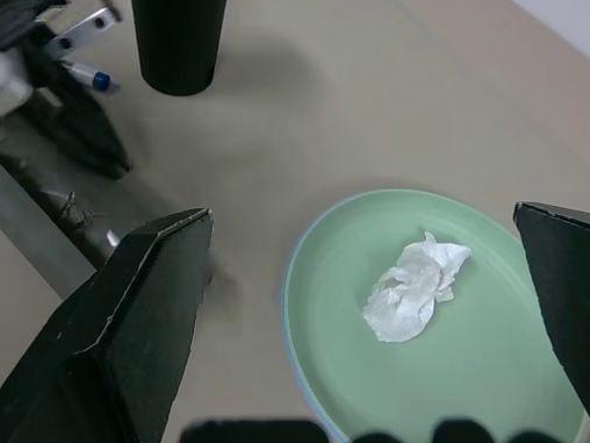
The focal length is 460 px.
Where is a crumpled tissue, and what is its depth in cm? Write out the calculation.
Location: (416, 287)
Edges: (391, 267), (435, 304)
Size in the image = sqrt((435 - 391)^2 + (304 - 267)^2) = 57 px
True size: about 3.5 cm
Depth = focal length * true size / size in the image = 460 * 3.5 / 57 = 28.2 cm
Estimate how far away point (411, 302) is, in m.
0.284
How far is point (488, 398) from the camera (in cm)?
27.0
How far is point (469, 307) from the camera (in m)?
0.302
